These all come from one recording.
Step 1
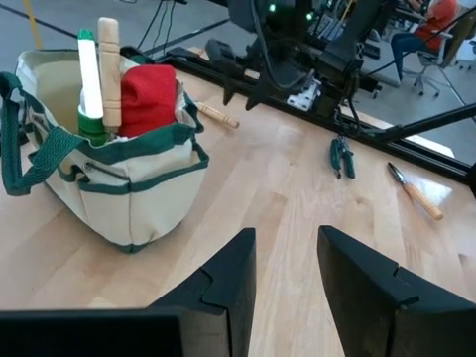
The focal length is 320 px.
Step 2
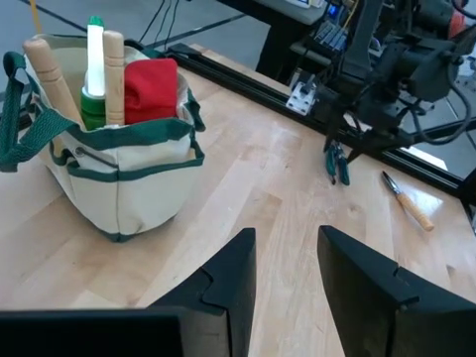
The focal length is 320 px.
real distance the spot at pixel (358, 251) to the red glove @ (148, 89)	27.8 cm
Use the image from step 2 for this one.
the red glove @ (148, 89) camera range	31.2 cm
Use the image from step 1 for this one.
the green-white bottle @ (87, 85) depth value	29.0 cm
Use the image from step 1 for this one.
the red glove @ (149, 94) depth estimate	31.5 cm
